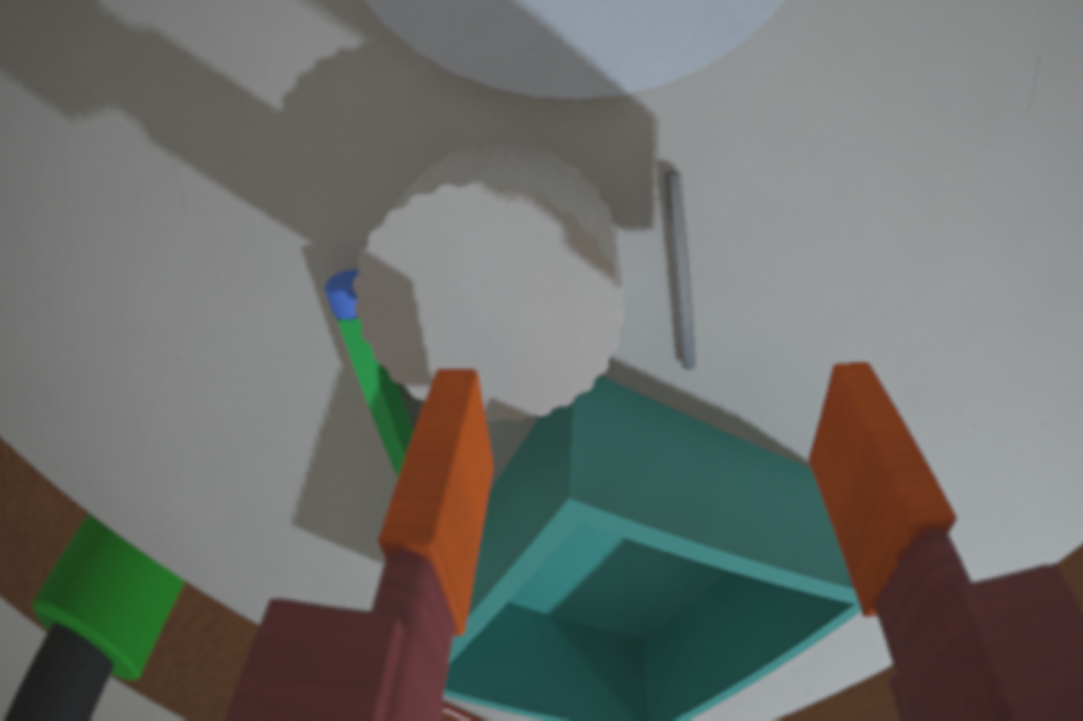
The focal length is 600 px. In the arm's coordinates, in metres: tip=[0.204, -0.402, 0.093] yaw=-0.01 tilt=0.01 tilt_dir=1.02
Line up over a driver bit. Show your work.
Driver bit: pixel (681, 267)
Going straight down, the gripper lands at: (641, 304)
Gap right in the image ≈ 0.008 m
Gap up in the image ≈ 0.011 m
Image right, in the arm's axes = (cos(yaw), sin(yaw)) = (cos(-0.01), sin(-0.01)) = (1.000, -0.010)
Image up, in the arm's axes = (-sin(yaw), cos(yaw)) = (0.010, 1.000)
Move = gap right · image right + gap up · image up = 0.008 · (1.000, -0.010) + 0.011 · (0.010, 1.000) = (0.008, 0.011) m
Target = tip + move = (0.204, -0.402) + (0.008, 0.011) = (0.212, -0.391) m
Length of the move = √(0.008² + 0.011²) = 0.014 m
Lined up to begin with (within 0.02 m)? 0.014 < 0.02, so yes
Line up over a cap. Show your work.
Cap: pixel (496, 279)
Going straight down, the gripper lands at: (641, 304)
Gap right in the image ≈ -0.029 m
Gap up in the image ≈ 0.022 m
Image right, in the arm's axes = (cos(yaw), sin(yaw)) = (cos(-0.01), sin(-0.01)) = (1.000, -0.010)
Image up, in the arm's axes = (-sin(yaw), cos(yaw)) = (0.010, 1.000)
Move = gap right · image right + gap up · image up = -0.029 · (1.000, -0.010) + 0.022 · (0.010, 1.000) = (-0.029, 0.022) m
Target = tip + move = (0.204, -0.402) + (-0.029, 0.022) = (0.175, -0.380) m
Length of the move = √((-0.029)² + 0.022²) = 0.036 m
Lined up to begin with (within 0.02 m)? 0.036 ≥ 0.02, so no
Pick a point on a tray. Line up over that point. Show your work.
Tray: pixel (629, 597)
Going straight down, the gripper lands at: (641, 304)
Gap right in the image ≈ -0.001 m
Gap up in the image ≈ -0.121 m
Image right, in the arm's axes = (cos(yaw), sin(yaw)) = (cos(-0.01), sin(-0.01)) = (1.000, -0.010)
Image up, in the arm's axes = (-sin(yaw), cos(yaw)) = (0.010, 1.000)
Move = gap right · image right + gap up · image up = -0.001 · (1.000, -0.010) + (-0.121) · (0.010, 1.000) = (-0.002, -0.121) m
Target = tip + move = (0.204, -0.402) + (-0.002, -0.121) = (0.202, -0.523) m
Length of the move = √((-0.002)² + (-0.121)²) = 0.121 m
Lined up to begin with (within 0.02 m)? 0.121 ≥ 0.02, so no
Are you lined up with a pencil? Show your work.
Pencil: pixel (369, 371)
Going straight down, the gripper lands at: (641, 304)
Gap right in the image ≈ -0.067 m
Gap up in the image ≈ -0.013 m
Image right, in the arm's axes = (cos(yaw), sin(yaw)) = (cos(-0.01), sin(-0.01)) = (1.000, -0.010)
Image up, in the arm's axes = (-sin(yaw), cos(yaw)) = (0.010, 1.000)
Move = gap right · image right + gap up · image up = -0.067 · (1.000, -0.010) + (-0.013) · (0.010, 1.000) = (-0.067, -0.012) m
Target = tip + move = (0.204, -0.402) + (-0.067, -0.012) = (0.137, -0.414) m
Length of the move = √((-0.067)² + (-0.012)²) = 0.068 m
Lined up (within 0.02 m)? 0.068 ≥ 0.02, so no
